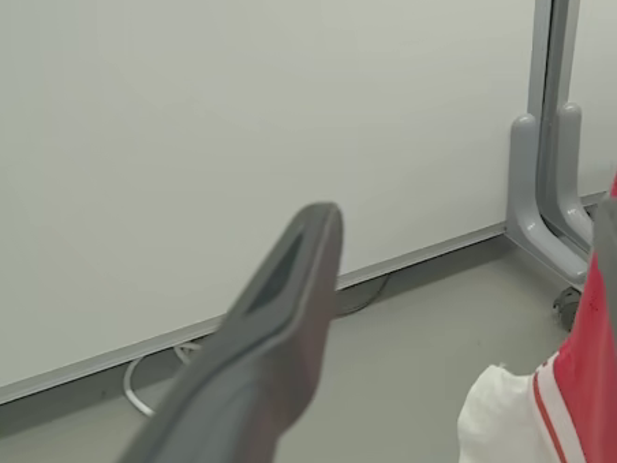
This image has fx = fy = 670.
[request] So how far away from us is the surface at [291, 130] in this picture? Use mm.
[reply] Its depth is about 741 mm.
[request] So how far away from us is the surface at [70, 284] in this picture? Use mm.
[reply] Its depth is about 749 mm.
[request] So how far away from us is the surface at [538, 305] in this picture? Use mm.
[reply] Its depth is about 882 mm.
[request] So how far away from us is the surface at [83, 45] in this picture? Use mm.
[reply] Its depth is about 637 mm.
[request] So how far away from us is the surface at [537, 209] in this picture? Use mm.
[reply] Its depth is about 909 mm.
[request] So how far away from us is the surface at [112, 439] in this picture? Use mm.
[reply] Its depth is about 803 mm.
